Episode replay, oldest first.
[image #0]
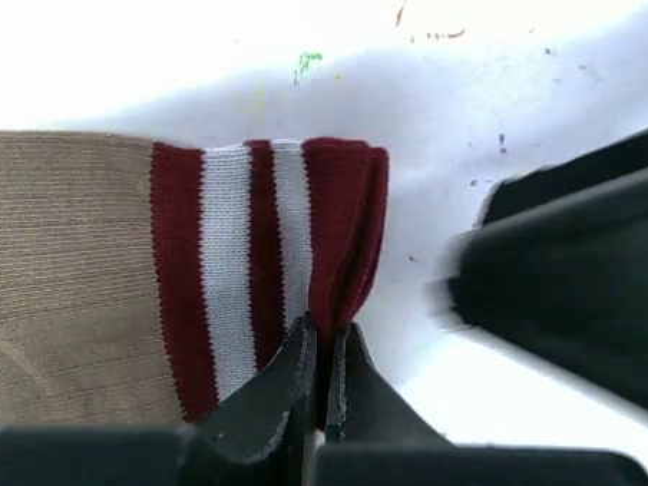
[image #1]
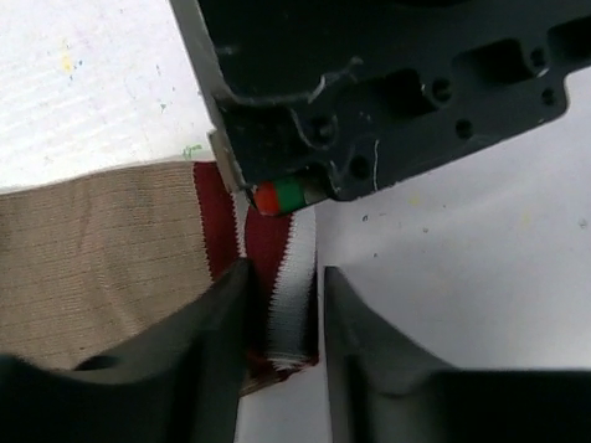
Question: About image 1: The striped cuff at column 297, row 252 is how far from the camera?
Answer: I'd estimate 14.3 cm.

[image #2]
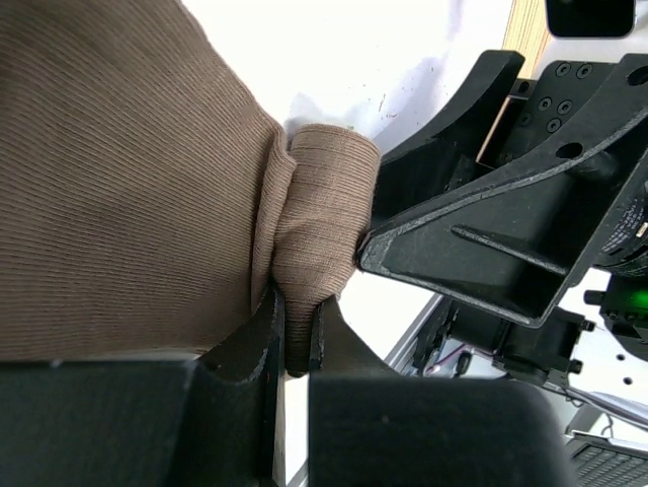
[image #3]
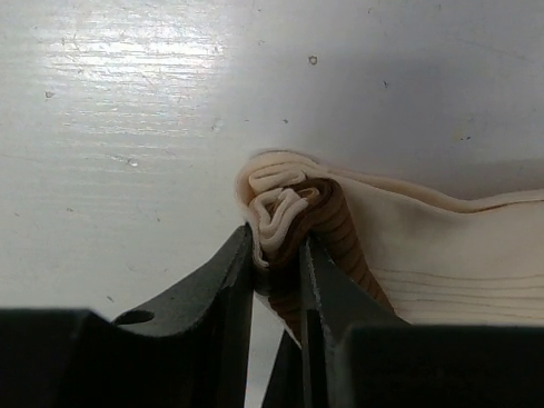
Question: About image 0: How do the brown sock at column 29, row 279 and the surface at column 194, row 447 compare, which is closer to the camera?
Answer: The nearer one is the surface at column 194, row 447.

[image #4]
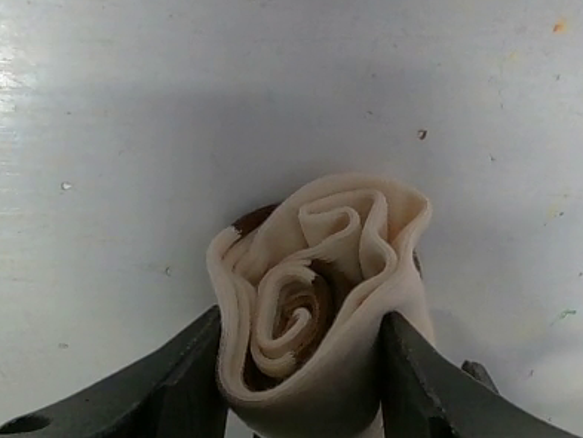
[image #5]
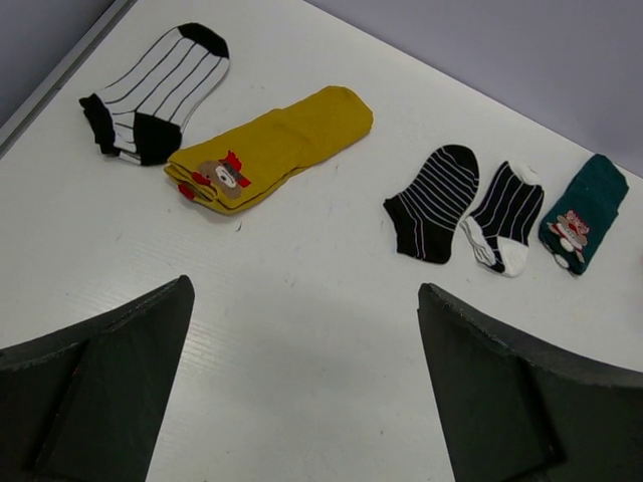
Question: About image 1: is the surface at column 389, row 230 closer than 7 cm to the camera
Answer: no

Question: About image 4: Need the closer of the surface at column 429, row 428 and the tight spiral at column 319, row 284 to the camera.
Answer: The surface at column 429, row 428.

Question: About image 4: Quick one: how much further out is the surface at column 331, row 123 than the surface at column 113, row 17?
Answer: The surface at column 331, row 123 sits 2.3 cm further back.

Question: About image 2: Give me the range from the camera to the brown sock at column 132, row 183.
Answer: The depth is 9.4 cm.

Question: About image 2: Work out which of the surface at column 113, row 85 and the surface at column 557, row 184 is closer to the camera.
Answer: Looks like the surface at column 113, row 85.

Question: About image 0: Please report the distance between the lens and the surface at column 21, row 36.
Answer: Maybe 11.8 cm.

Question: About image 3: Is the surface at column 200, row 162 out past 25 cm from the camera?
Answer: no

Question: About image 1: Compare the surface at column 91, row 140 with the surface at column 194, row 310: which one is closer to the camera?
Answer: The surface at column 194, row 310 is the nearer one.

